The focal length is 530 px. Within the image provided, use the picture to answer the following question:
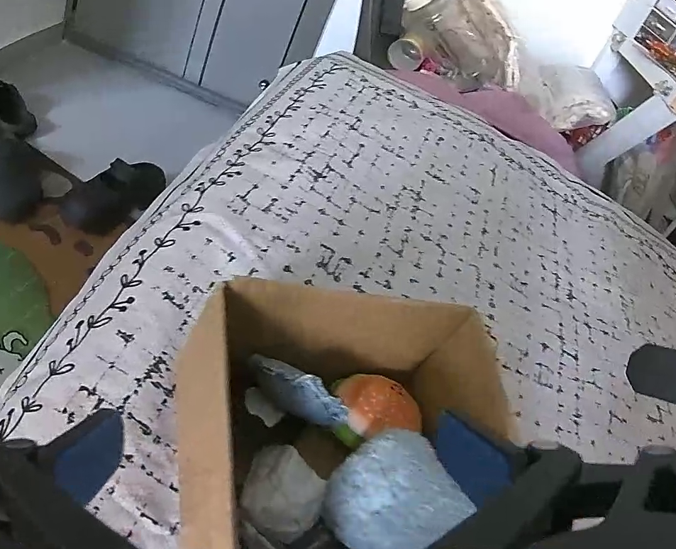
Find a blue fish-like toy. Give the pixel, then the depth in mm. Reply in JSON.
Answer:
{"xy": [296, 394], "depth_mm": 279}

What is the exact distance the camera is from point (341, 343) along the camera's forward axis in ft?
1.02

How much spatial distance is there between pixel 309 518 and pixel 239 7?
131.0 cm

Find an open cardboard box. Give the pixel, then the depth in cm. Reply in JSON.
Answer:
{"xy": [204, 419], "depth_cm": 23.1}

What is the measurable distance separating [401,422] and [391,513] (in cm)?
8.4

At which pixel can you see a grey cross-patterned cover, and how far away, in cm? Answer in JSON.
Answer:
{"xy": [396, 199], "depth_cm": 54.0}

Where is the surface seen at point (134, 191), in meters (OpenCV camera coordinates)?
(-0.395, -0.166, 0.974)

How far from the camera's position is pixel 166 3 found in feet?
4.17

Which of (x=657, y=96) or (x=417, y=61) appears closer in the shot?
(x=657, y=96)

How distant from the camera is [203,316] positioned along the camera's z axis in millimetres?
262

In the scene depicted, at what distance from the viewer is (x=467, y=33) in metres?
0.90

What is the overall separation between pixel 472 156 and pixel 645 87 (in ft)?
2.44

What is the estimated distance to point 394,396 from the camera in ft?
1.05

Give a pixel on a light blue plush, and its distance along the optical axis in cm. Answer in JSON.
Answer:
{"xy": [392, 497], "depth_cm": 23.1}

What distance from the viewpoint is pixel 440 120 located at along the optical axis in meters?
0.69

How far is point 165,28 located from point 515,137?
1.04 metres

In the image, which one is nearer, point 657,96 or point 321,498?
point 321,498

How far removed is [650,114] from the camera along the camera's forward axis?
755 millimetres

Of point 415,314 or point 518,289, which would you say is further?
point 518,289

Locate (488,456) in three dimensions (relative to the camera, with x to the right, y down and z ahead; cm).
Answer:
(3.5, 4.1, 11.4)

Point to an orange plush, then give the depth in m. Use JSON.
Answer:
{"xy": [378, 401], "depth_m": 0.313}

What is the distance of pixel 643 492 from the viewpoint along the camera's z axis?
7.4 cm
